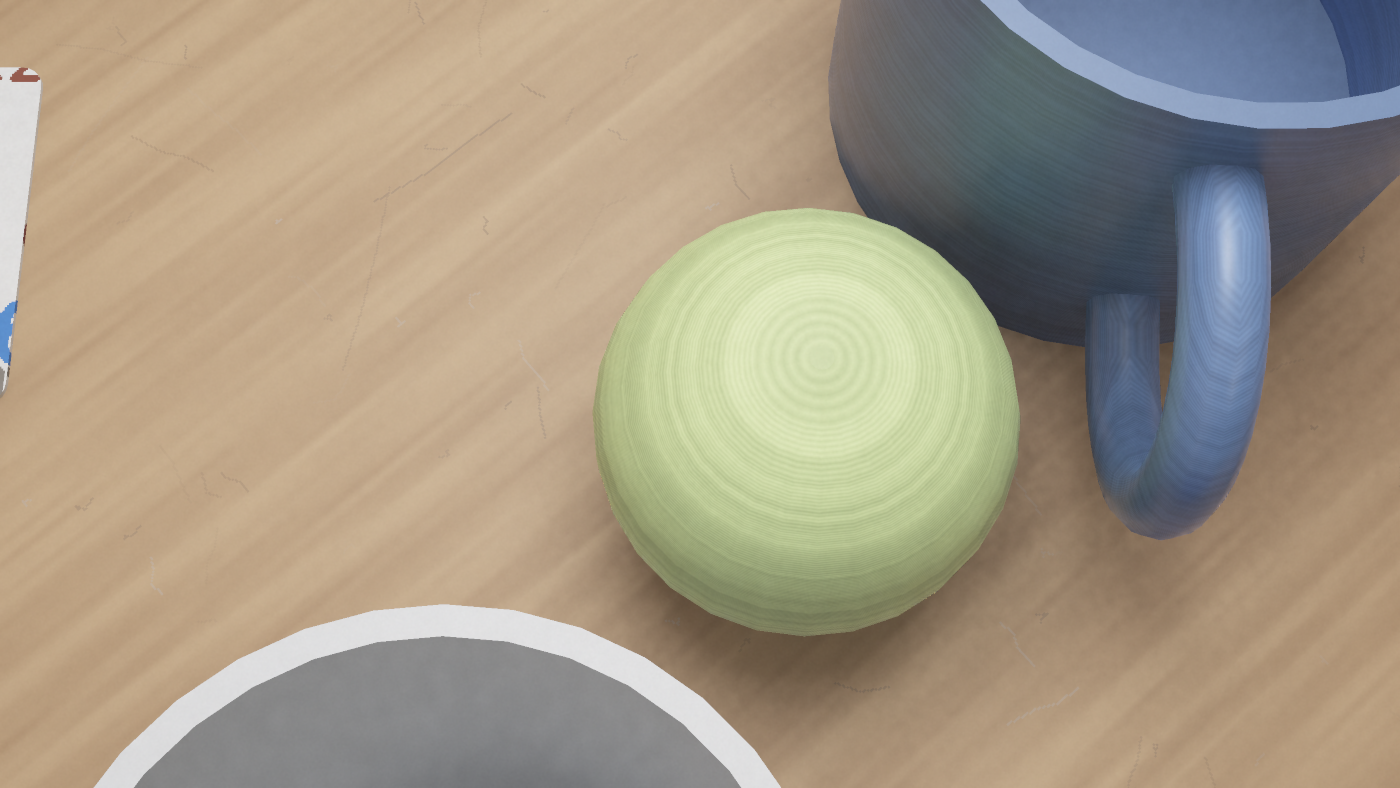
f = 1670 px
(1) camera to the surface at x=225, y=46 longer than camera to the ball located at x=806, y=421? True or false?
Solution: True
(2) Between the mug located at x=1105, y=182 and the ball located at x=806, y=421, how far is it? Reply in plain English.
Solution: Roughly 4.6 centimetres.
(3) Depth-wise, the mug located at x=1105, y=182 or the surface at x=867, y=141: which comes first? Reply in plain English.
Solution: The mug located at x=1105, y=182.
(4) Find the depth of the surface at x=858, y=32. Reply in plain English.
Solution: About 22.2 centimetres.
